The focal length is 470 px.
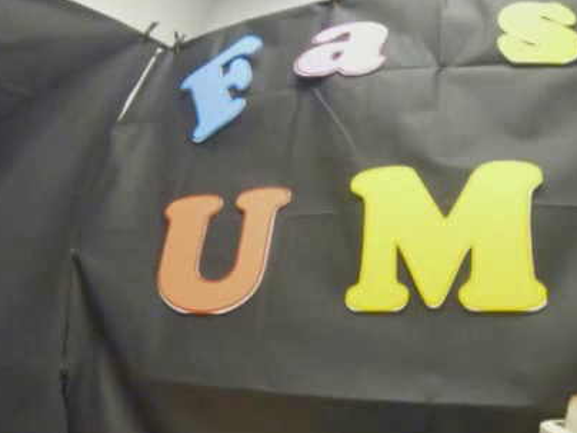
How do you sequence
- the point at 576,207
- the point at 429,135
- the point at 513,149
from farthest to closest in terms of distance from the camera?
the point at 429,135, the point at 513,149, the point at 576,207

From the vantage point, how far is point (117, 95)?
59.83 inches

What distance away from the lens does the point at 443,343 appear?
0.703m

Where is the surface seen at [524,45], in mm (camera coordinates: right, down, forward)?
(498, -504, 922)

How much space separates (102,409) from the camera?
1045 mm

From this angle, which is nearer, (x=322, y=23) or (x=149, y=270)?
(x=149, y=270)

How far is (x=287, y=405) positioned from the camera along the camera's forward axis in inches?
30.99

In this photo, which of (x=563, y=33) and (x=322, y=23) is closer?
(x=563, y=33)

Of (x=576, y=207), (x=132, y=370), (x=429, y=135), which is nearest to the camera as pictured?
(x=576, y=207)

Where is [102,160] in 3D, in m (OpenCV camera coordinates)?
(-0.618, -0.241, 1.410)

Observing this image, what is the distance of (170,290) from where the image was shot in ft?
3.465

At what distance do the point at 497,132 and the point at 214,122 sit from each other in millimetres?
757

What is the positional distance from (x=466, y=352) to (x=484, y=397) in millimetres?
94

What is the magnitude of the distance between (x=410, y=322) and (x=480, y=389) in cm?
18.1

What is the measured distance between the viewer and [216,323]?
950 millimetres

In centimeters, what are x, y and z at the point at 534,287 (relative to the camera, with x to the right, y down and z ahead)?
(40.6, 12.2, 66.9)

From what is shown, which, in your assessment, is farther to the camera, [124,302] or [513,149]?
[124,302]

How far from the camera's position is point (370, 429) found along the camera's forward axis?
0.699m

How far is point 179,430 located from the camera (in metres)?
0.899

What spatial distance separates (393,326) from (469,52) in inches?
29.36

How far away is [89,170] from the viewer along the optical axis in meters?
1.358

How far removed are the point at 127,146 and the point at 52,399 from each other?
2.788 ft

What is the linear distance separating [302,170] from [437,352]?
53.9 centimetres
